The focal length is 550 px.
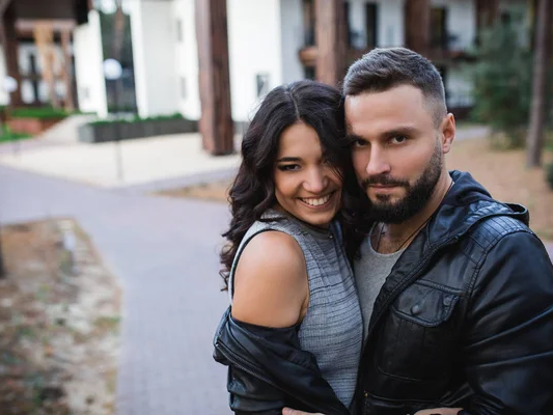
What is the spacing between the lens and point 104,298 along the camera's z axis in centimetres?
655

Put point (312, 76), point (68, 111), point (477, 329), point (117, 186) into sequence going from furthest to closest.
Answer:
1. point (68, 111)
2. point (312, 76)
3. point (117, 186)
4. point (477, 329)

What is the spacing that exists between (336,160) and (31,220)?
967 centimetres

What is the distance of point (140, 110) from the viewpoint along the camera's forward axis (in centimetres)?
3099

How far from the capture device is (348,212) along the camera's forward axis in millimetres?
1984

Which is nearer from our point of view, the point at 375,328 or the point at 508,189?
the point at 375,328

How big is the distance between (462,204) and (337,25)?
1219 cm

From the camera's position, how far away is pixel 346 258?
202cm

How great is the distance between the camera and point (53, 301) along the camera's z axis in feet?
20.5

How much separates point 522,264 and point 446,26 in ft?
101

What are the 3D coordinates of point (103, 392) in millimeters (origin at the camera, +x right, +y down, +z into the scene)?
(-1411, 1508, 4457)

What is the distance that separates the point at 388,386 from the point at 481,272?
0.47m

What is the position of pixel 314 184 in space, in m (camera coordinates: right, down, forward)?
(0.12, -0.08, 1.78)

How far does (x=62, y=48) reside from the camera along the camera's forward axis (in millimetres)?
43016

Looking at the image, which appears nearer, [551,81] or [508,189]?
[508,189]

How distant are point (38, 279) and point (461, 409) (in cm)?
631

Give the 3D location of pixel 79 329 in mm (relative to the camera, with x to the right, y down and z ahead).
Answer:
(-2044, 1264, 5671)

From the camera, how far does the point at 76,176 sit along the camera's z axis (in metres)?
16.8

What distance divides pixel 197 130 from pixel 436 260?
2876 centimetres

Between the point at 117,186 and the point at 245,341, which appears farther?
the point at 117,186

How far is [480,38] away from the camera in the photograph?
1761 cm

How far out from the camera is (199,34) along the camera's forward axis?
18.9 m

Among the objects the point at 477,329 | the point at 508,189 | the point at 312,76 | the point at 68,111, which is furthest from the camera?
the point at 68,111
